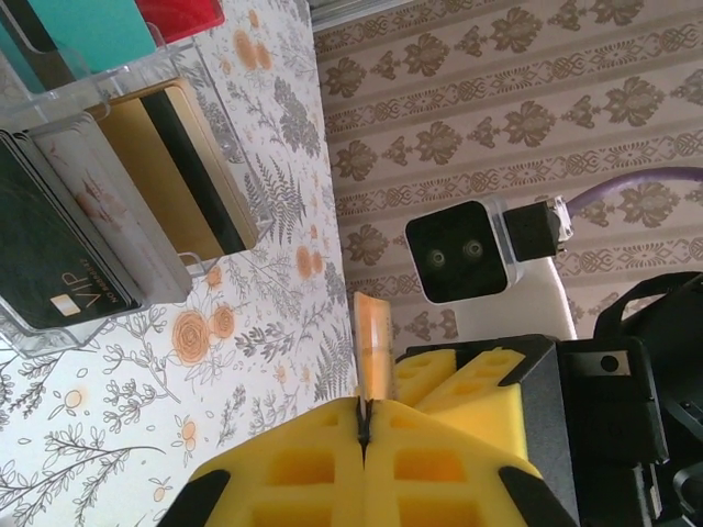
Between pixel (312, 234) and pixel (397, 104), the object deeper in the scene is pixel (397, 104).
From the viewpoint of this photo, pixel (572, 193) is 60.5 centimeters away.
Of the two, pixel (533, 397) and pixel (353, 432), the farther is pixel (533, 397).
